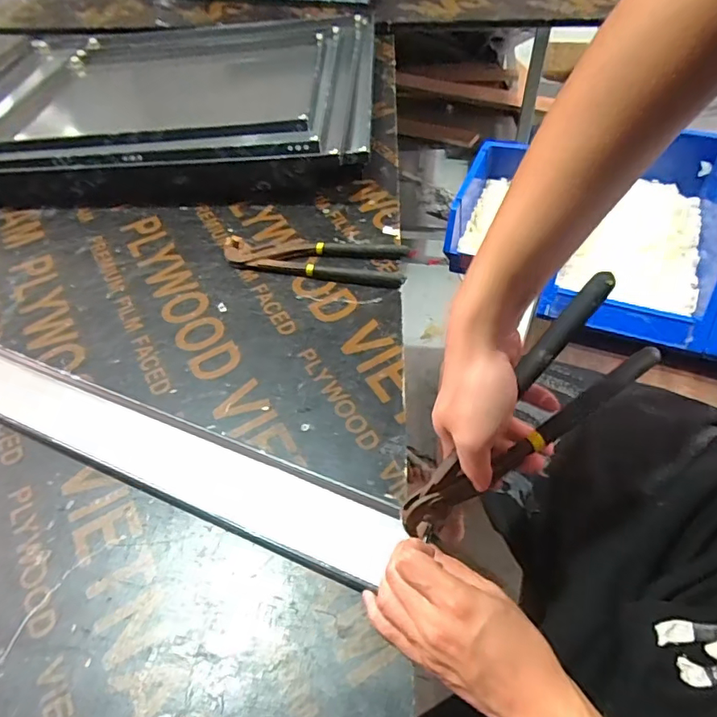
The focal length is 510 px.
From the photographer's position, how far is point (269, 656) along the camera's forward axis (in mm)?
380

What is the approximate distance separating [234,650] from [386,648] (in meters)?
0.113

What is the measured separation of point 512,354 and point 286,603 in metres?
0.258

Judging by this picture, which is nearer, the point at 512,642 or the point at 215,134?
the point at 512,642

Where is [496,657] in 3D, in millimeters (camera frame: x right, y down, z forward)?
(90, 194, 332)

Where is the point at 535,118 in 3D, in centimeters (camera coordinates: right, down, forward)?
(51.3, -69.7, 148.5)

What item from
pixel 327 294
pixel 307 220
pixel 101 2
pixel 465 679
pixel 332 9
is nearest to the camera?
pixel 465 679

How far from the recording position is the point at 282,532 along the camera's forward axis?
43.5 cm

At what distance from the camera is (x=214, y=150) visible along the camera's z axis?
0.744 m

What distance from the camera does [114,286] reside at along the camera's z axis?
648mm

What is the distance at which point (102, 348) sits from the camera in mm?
589

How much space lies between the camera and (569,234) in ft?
1.052

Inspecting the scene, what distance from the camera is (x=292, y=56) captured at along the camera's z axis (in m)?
1.058

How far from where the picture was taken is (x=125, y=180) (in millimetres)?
761

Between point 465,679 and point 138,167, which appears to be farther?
point 138,167

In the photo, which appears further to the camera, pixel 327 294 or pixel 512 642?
pixel 327 294

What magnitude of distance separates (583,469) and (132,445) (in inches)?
16.90

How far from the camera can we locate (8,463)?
494mm

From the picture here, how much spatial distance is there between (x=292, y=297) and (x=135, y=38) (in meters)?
0.914

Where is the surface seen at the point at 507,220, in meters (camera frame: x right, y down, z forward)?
(0.094, -0.087, 0.324)

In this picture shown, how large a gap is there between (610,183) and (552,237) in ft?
0.143

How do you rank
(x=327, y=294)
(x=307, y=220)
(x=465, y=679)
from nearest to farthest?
(x=465, y=679)
(x=327, y=294)
(x=307, y=220)

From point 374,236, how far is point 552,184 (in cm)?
39.4
